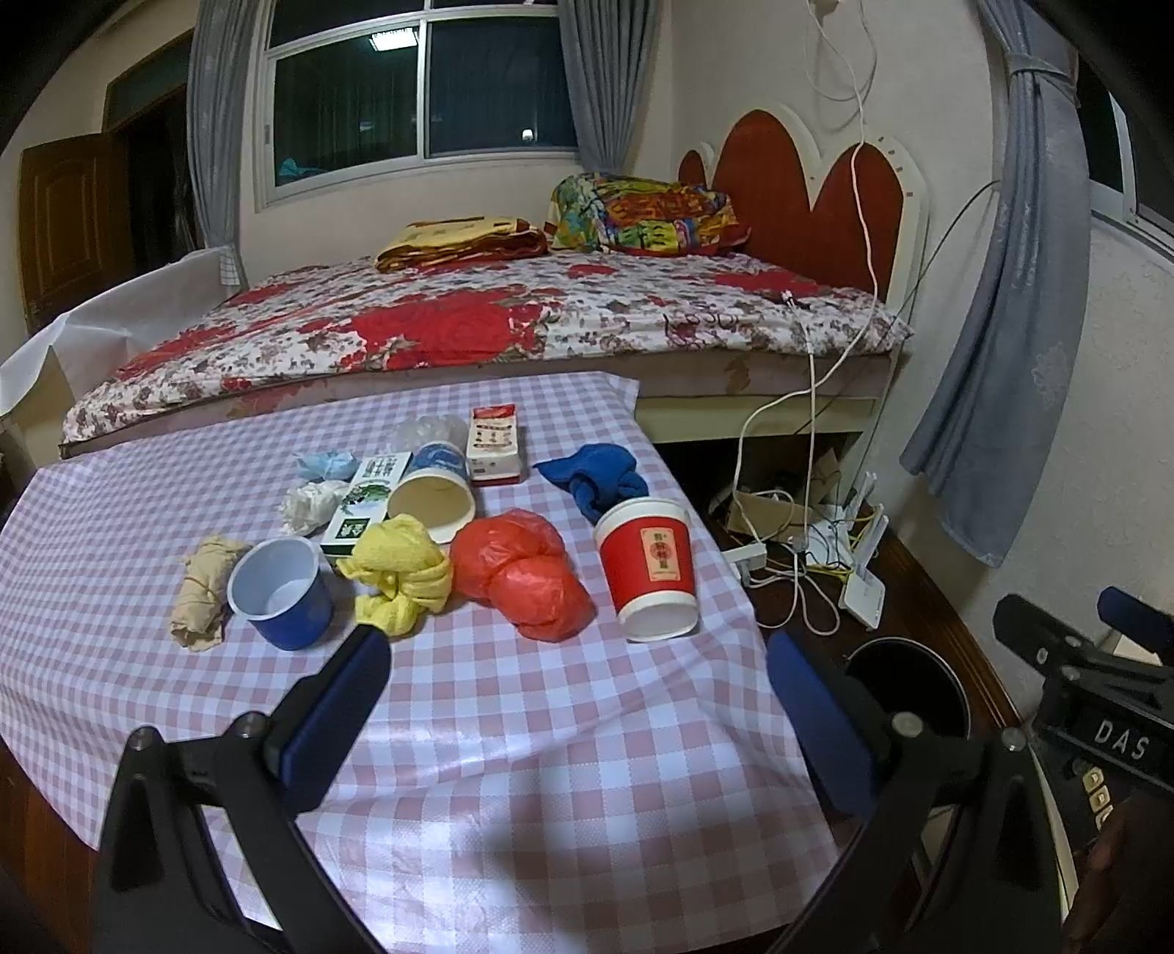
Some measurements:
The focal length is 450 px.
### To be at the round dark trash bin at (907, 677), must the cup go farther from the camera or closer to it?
Farther

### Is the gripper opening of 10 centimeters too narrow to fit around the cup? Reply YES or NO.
NO

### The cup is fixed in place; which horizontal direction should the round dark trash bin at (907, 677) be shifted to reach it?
Left

